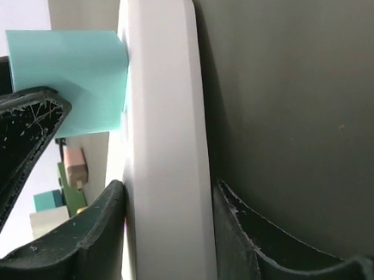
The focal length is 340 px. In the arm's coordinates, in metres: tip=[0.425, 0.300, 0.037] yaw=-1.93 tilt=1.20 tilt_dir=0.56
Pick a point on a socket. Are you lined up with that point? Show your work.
Socket: at (159, 59)
Where the gripper would land if it went straight down: (172, 185)
Error right in the picture ≈ -0.003 m
Error up in the picture ≈ 0.053 m
Picture right, in the arm's axes = (cos(yaw), sin(yaw)) = (cos(-1.93), sin(-1.93)) = (-0.352, -0.936)
Picture up, in the arm's axes = (-sin(yaw), cos(yaw)) = (0.936, -0.352)
Move = error right × picture right + error up × picture up = -0.003 × (-0.352, -0.936) + 0.053 × (0.936, -0.352) = (0.051, -0.016) m
New position = tip + move = (0.425, 0.300) + (0.051, -0.016) = (0.476, 0.284) m
Length of the move = √(0.051² + (-0.016)²) = 0.053 m
Lined up (within 0.02 m)? 0.053 ≥ 0.02, so no
